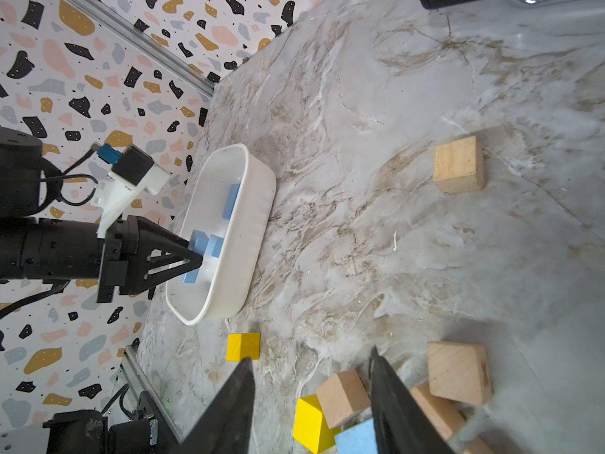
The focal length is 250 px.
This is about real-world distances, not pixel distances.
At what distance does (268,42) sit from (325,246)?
545 millimetres

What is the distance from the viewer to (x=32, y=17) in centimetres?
56.4

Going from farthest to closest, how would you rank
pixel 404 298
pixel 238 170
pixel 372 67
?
pixel 238 170, pixel 372 67, pixel 404 298

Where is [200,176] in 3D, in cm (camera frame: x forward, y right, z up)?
(45.4, -17.8, 8.3)

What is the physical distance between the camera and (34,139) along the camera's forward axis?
9.30 inches

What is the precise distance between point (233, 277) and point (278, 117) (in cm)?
27.1

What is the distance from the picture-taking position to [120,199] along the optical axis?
0.893ft

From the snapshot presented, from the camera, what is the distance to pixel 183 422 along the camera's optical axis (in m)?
0.412

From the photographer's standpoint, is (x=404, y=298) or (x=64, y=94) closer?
(x=404, y=298)

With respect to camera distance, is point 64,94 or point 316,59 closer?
point 316,59

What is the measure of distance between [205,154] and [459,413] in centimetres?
67.0

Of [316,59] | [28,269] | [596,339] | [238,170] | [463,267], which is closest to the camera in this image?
[596,339]

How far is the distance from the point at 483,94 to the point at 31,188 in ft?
1.320

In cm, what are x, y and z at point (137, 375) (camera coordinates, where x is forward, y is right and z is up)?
(58.8, -36.7, -30.9)

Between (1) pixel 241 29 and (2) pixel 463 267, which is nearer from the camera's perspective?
(2) pixel 463 267

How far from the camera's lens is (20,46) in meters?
0.555

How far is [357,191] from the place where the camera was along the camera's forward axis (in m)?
0.283

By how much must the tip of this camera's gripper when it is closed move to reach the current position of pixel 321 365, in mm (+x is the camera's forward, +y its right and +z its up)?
(164, 16, -81)

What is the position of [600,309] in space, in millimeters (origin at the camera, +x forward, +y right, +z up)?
(138, 171, -44)

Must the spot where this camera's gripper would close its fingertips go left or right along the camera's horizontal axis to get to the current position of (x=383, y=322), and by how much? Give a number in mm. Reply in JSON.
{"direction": "right", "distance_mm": 69}

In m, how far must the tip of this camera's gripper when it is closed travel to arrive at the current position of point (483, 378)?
0.126

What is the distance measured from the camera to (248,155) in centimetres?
34.8

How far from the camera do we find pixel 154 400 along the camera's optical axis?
50.0 cm

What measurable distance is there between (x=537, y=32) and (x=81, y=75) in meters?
0.850

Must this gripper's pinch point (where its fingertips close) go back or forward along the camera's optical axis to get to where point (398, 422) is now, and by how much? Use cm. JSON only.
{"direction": "back", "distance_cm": 3.0}

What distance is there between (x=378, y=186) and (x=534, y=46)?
159 mm

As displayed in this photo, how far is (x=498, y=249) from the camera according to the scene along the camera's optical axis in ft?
0.587
